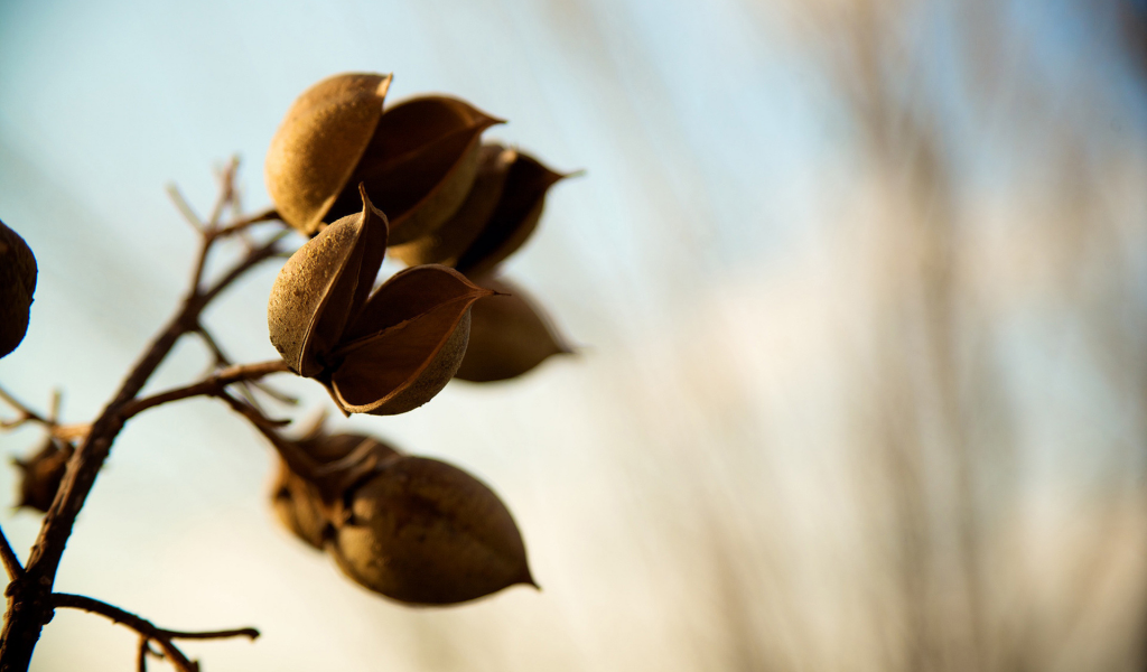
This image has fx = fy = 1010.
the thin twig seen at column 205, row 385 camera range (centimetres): 15.8
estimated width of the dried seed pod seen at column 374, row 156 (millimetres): 36
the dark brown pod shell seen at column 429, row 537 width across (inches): 1.0
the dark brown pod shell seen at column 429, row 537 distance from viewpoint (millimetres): 173
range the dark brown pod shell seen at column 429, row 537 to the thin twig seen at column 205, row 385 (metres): 0.045
